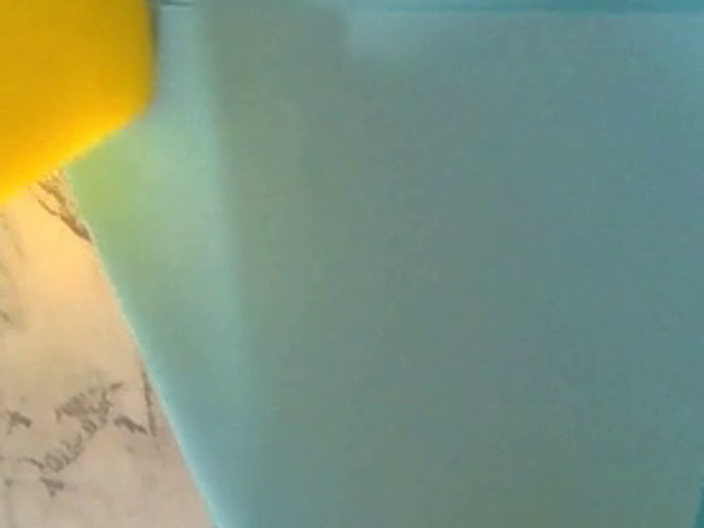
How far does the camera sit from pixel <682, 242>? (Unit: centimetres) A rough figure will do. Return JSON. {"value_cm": 7}
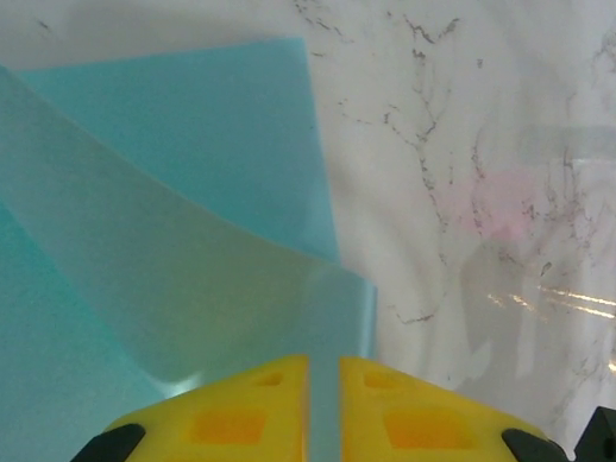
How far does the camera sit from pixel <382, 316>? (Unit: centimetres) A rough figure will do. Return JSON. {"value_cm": 14}
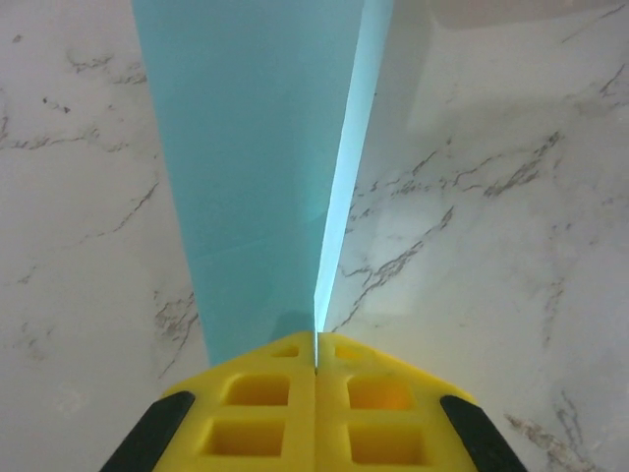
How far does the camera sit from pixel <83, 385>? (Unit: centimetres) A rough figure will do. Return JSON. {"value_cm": 10}
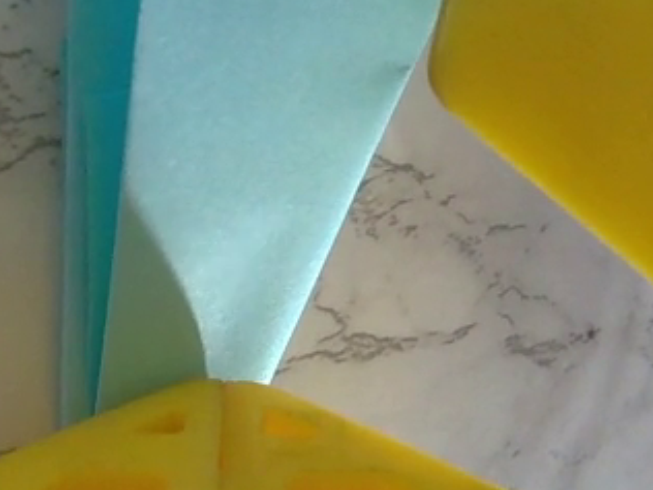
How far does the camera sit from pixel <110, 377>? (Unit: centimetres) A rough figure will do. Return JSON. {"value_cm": 8}
